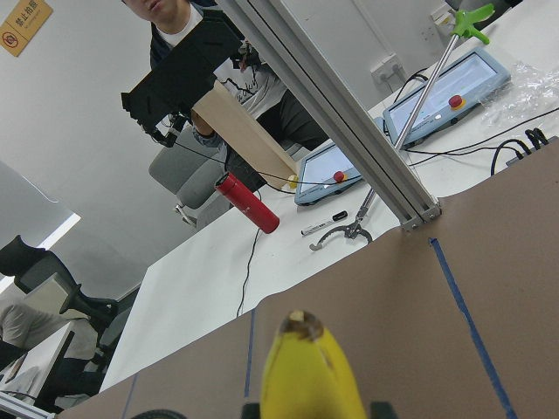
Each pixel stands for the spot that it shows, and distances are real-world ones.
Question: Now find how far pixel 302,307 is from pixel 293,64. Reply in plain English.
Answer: The estimated distance from pixel 302,307 to pixel 293,64 is 0.441 metres.

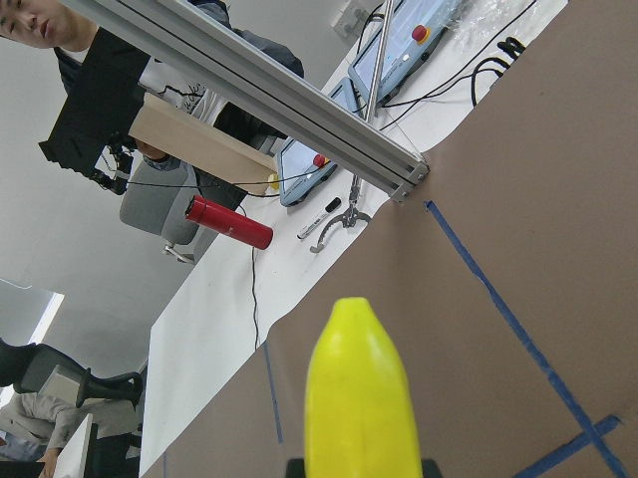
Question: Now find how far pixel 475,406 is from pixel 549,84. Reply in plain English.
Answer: The estimated distance from pixel 475,406 to pixel 549,84 is 0.374 metres.

